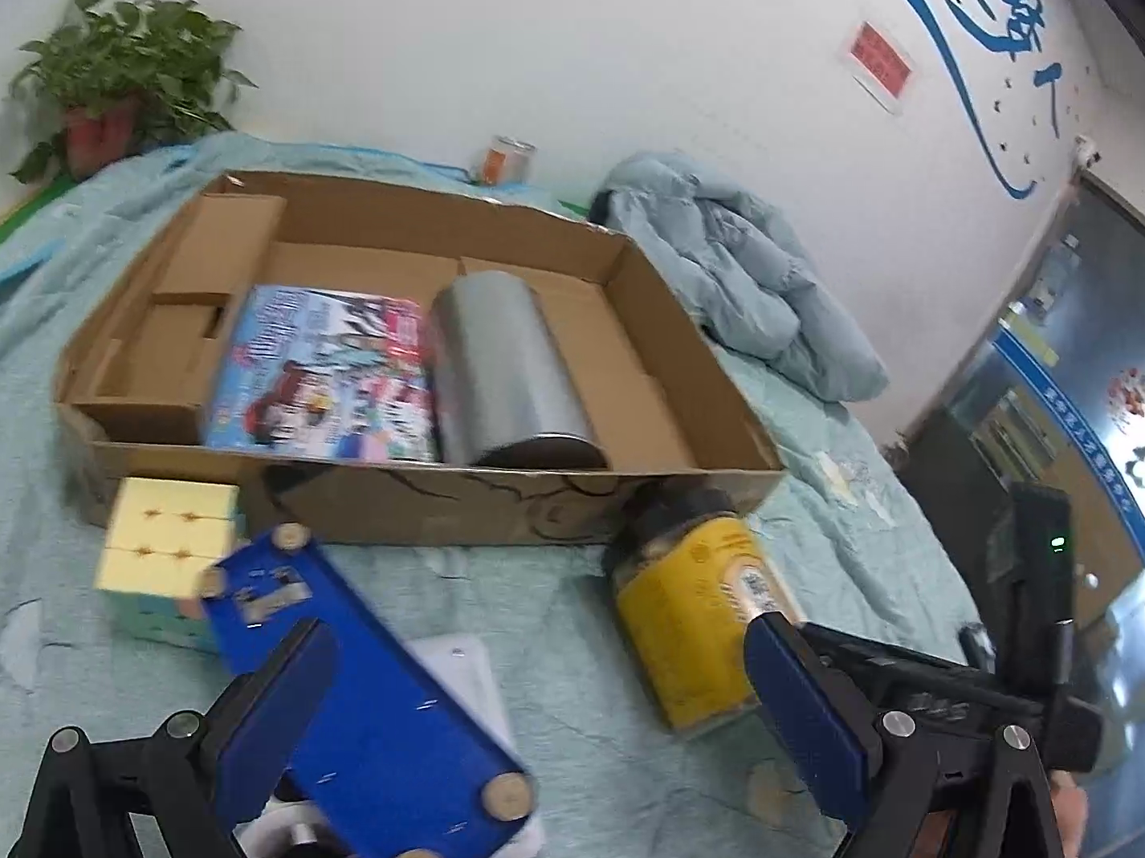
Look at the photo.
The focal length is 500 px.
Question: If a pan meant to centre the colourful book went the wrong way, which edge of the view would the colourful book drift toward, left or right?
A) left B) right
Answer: A

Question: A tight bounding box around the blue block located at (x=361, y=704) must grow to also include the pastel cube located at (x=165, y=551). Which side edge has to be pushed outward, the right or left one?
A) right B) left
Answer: B

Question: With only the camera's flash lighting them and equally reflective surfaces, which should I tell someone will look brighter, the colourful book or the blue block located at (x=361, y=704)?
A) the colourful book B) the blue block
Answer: B

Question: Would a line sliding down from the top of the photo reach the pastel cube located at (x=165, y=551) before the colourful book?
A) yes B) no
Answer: B

